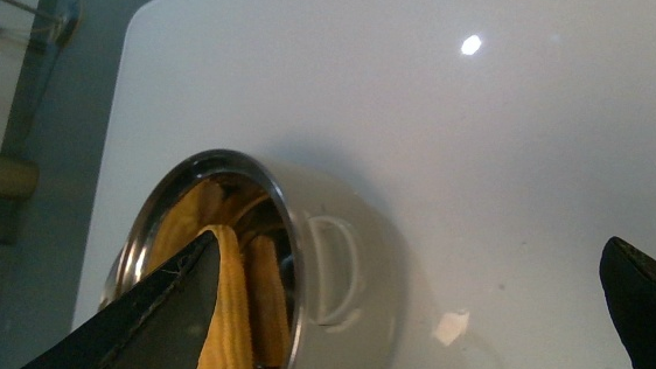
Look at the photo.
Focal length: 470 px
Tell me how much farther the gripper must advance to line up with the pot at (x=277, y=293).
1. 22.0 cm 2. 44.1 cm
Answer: 1. 22.0 cm
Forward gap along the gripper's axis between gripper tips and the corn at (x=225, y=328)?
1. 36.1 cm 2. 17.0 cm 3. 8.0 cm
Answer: 2. 17.0 cm
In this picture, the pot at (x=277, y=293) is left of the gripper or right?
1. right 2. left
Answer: 2. left
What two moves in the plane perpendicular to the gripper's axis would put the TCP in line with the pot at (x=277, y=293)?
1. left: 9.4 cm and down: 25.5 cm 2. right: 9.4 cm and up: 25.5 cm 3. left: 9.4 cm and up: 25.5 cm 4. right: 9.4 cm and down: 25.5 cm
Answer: 1. left: 9.4 cm and down: 25.5 cm
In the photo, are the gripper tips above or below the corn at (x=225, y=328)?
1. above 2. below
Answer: 1. above
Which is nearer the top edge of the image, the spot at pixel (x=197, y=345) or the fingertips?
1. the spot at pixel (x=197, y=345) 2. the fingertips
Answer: 2. the fingertips
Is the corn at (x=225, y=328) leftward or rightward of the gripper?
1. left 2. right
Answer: 1. left
